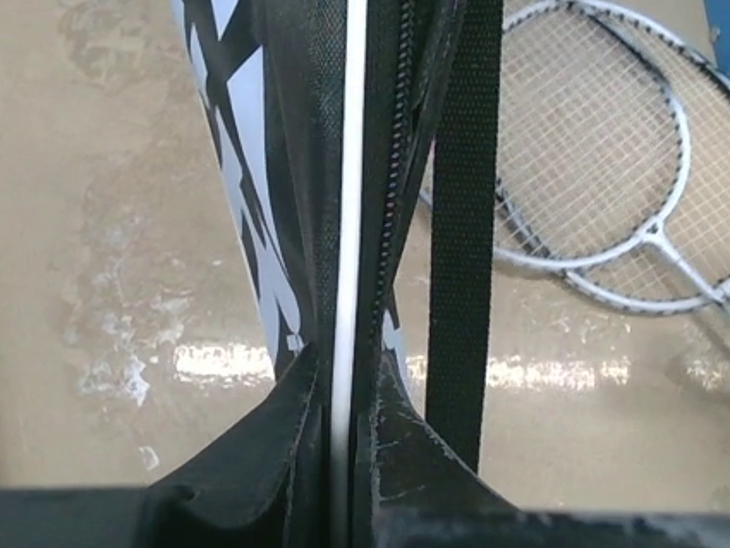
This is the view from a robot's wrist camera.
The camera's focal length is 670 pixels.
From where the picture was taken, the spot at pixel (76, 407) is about 410 mm away.
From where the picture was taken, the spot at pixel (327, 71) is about 114 mm away.
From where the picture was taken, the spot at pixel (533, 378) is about 416 mm away.
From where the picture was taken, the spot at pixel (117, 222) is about 439 mm away.
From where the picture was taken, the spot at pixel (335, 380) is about 114 mm away.
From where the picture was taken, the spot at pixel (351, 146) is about 111 mm away.
